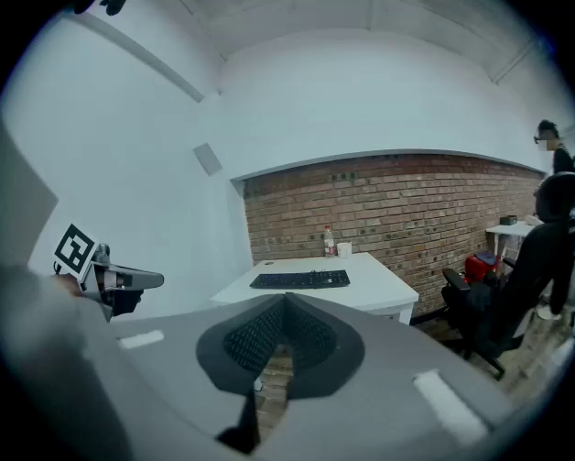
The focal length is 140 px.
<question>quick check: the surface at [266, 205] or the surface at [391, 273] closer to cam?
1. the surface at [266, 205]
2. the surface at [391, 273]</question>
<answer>2</answer>
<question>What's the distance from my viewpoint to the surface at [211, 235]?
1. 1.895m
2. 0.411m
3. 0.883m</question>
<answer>3</answer>
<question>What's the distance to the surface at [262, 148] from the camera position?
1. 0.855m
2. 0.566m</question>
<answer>1</answer>
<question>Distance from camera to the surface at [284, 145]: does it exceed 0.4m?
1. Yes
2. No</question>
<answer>1</answer>
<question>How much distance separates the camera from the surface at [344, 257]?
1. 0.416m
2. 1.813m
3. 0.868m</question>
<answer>3</answer>
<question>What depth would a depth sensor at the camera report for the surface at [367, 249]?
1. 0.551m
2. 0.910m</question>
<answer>2</answer>
